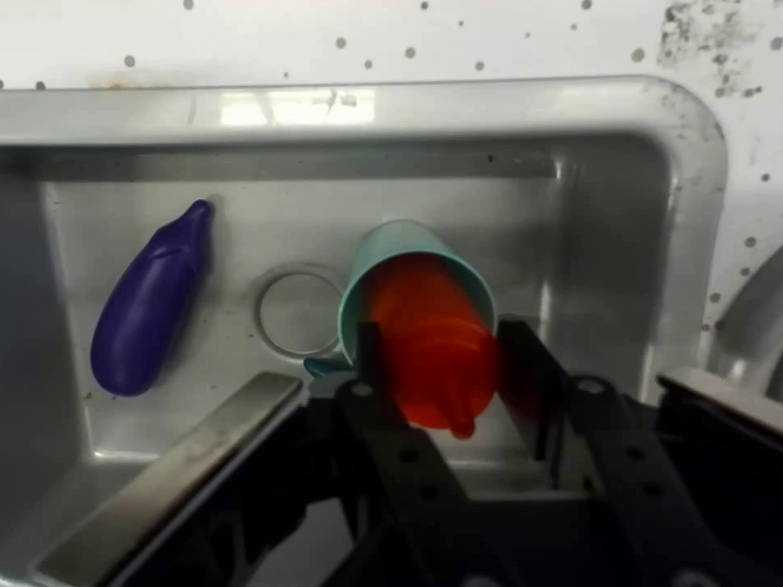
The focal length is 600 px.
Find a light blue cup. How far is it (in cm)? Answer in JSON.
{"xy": [395, 239], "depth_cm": 21.2}
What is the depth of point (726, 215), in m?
0.166
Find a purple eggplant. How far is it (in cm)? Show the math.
Position in the image: (149, 306)
Endpoints: (107, 390), (202, 200)
Apparent span = √((202 - 107)² + (390 - 200)²) = 212 px
Real span ≈ 8.8 cm
Distance from the camera = focal length × real span / apparent span = 600 × 8.8 / 212 = 24.9 cm
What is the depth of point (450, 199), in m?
0.242
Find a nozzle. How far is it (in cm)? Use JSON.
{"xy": [456, 411], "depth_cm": 15.4}
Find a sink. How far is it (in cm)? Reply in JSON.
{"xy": [153, 114], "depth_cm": 16.8}
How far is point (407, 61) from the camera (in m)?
0.160
